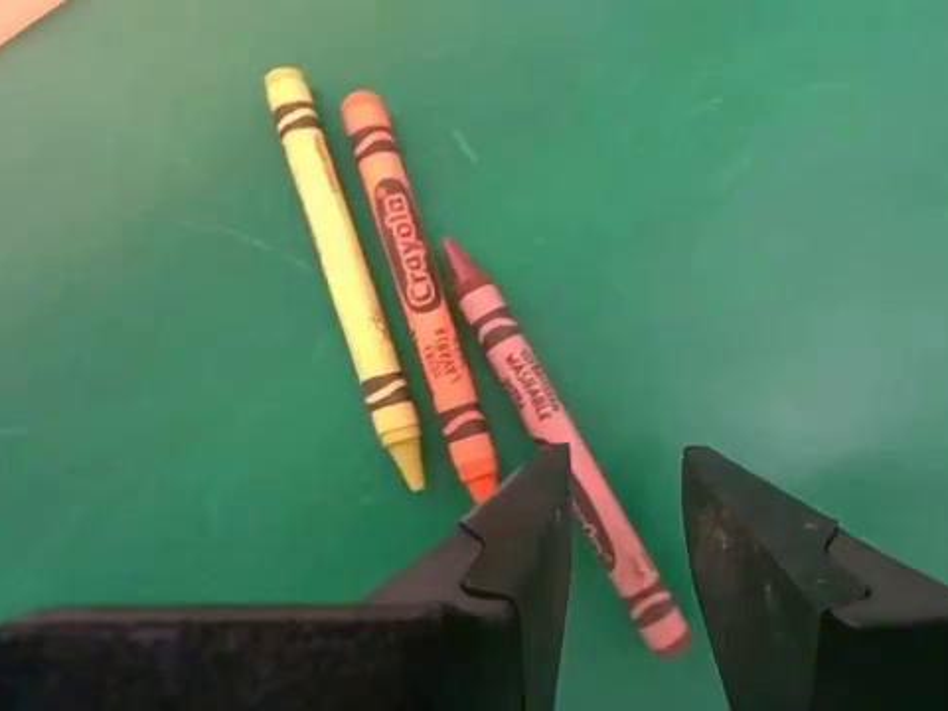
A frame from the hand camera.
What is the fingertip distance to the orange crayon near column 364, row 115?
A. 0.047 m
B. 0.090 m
B
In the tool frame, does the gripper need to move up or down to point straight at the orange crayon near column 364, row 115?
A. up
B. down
A
